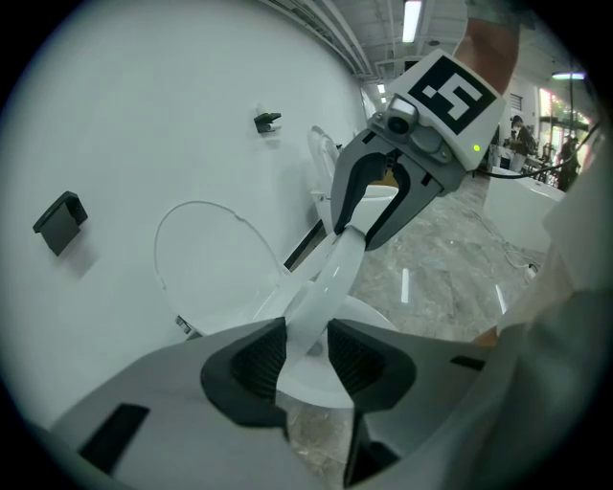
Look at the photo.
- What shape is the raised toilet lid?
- It is a rounded oval.
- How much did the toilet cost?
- Can't tell from the photo.
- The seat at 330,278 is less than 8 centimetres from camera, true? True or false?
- false
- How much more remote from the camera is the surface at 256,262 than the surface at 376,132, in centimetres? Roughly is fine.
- 38 centimetres
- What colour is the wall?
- The wall is white.
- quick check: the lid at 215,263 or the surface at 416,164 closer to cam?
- the surface at 416,164
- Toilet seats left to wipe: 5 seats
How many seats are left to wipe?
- 5 seats
